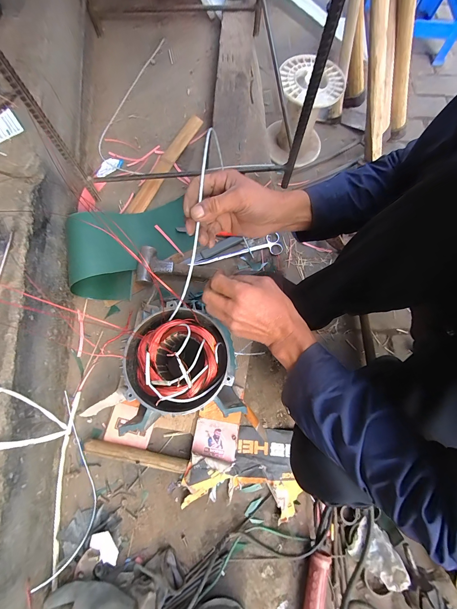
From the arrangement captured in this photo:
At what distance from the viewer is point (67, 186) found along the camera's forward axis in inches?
24.46

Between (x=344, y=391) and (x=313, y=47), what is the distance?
1654 mm

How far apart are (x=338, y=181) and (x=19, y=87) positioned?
0.532 m

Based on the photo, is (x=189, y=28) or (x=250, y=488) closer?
(x=250, y=488)

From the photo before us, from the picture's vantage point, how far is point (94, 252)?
1.896 feet

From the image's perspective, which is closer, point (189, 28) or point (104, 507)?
point (104, 507)

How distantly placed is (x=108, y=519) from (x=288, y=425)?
41.2cm

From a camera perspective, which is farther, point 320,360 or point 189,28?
point 189,28

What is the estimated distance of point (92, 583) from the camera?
0.456m

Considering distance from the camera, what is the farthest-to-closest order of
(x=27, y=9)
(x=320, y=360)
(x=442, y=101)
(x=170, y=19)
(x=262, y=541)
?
1. (x=442, y=101)
2. (x=170, y=19)
3. (x=27, y=9)
4. (x=262, y=541)
5. (x=320, y=360)

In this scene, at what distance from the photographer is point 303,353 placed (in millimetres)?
326

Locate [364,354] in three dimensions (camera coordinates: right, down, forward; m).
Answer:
(0.426, 0.155, 0.809)

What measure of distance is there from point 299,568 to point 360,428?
48.0 centimetres

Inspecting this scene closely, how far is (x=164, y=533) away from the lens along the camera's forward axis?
1.707 feet

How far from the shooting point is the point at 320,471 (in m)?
0.361

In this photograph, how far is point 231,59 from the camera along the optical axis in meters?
0.762

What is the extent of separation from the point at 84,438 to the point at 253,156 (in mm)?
835

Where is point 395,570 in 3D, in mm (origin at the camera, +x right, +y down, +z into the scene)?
(406, 645, 628)

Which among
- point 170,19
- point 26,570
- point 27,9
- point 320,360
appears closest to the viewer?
point 320,360

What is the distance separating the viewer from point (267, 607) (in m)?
0.501

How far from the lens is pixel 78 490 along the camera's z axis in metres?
0.532

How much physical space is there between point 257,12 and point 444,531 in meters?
1.283

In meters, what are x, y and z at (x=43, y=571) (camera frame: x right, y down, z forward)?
(-0.329, 0.476, 0.460)
